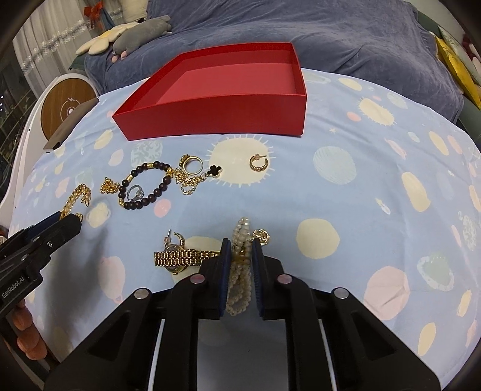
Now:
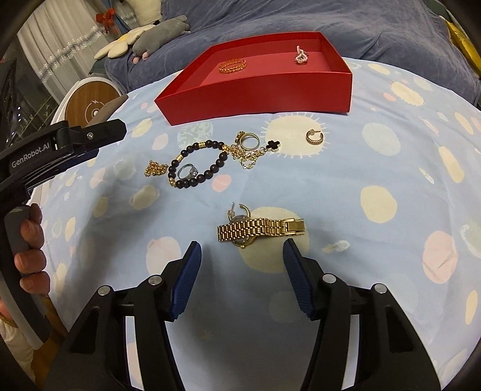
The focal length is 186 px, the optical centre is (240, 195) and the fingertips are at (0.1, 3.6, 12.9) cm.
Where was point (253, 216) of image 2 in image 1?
[186, 245]
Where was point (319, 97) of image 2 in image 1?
[271, 119]
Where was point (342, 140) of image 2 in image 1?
[288, 166]
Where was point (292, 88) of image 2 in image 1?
[242, 109]
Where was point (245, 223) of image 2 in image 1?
[175, 253]
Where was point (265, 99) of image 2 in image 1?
[216, 120]
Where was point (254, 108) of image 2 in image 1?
[205, 128]
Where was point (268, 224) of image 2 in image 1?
[196, 255]
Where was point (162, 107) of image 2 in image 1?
[119, 123]
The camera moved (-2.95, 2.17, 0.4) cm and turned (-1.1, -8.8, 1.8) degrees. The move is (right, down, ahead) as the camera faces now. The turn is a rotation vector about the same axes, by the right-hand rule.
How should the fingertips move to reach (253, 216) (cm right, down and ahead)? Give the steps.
Match in image 1: (186, 245)
Lens distortion: too large to triangulate
Depth by eye ≈ 14.2 cm
Right of the camera = (x − centre x) × depth / focal length = (253 − 240) × 14.2 / 186 = 1.0 cm
Down from the camera = (y − centre y) × depth / focal length = (216 − 195) × 14.2 / 186 = 1.6 cm
From the fingertips = (right, down, depth) − fingertips = (1.0, 1.6, 14.2) − (0.1, 3.6, 12.9) = (0.9, -2.0, 1.3) cm
Between the fingers? no
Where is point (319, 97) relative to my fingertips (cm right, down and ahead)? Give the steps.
Match in image 1: (271, 119)
Lens distortion: too large to triangulate
Depth by eye ≈ 16.0 cm
Right of the camera ≈ 8.1 cm
Down from the camera ≈ -10.1 cm
From the fingertips = (right, down, depth) − fingertips = (8.1, -10.1, 16.0) − (0.1, 3.6, 12.9) = (8.0, -13.7, 3.1) cm
Between the fingers? no
